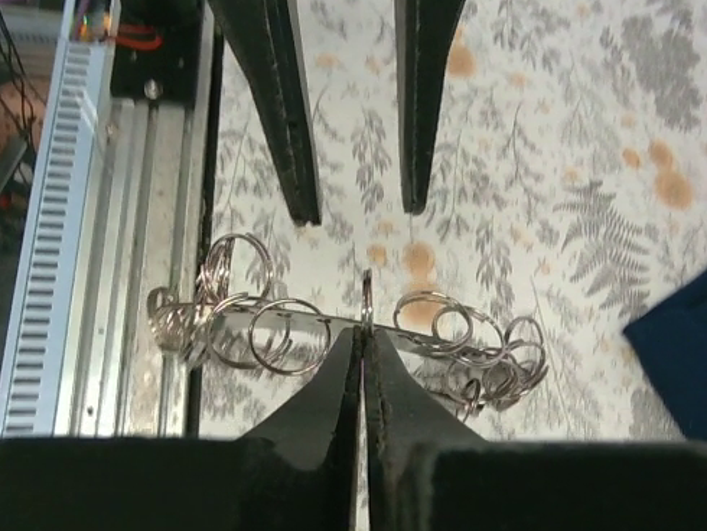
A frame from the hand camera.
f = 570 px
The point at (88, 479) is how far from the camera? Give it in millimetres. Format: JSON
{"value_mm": 33}
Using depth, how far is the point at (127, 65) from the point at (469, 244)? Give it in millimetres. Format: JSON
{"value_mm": 339}
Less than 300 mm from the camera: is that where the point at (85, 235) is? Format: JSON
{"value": false}
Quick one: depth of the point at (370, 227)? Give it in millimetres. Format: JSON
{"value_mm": 500}
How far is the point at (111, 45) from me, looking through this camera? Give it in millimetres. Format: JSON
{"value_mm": 505}
